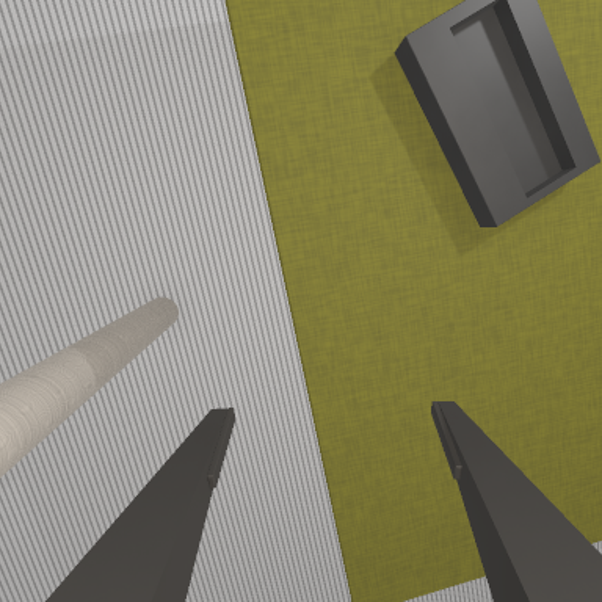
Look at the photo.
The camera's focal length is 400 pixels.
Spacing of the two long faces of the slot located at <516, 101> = 4.9 cm
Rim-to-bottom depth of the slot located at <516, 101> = 1.7 cm
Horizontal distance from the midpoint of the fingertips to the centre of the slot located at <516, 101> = 24.2 cm
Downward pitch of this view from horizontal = 80°
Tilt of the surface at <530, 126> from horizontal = 0°
